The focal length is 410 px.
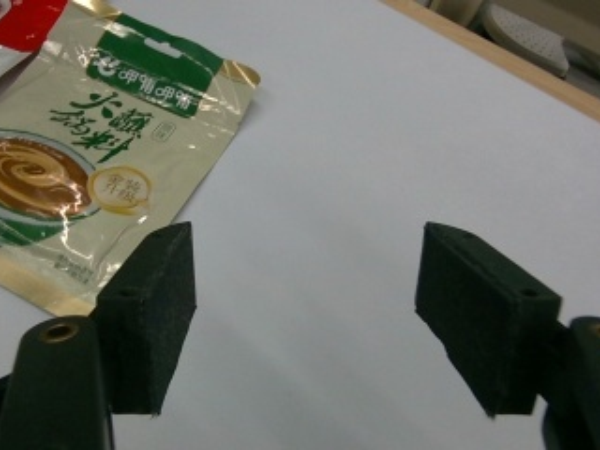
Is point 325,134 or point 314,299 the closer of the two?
point 314,299

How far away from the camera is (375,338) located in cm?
18.3

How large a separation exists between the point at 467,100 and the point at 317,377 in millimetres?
249

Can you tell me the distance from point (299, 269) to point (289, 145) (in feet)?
0.280

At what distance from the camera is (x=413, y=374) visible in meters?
0.178

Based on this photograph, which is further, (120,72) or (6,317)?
(120,72)

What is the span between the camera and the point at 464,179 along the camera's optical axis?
0.858 feet

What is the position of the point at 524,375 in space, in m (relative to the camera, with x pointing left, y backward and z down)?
(-0.038, -0.072, 0.026)

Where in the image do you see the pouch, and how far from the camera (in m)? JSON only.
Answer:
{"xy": [64, 160], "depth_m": 0.184}

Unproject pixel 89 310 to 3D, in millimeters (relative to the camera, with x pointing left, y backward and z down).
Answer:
(85, -158, 34)

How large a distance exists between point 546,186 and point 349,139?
133mm

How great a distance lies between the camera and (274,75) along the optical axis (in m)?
0.285

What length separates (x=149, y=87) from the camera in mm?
239

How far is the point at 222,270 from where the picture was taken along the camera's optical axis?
18.6cm

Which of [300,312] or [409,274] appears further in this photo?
[409,274]

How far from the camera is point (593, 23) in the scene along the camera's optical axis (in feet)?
3.677

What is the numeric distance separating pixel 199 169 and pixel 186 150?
15mm

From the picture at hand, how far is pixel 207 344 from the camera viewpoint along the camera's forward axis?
0.540ft
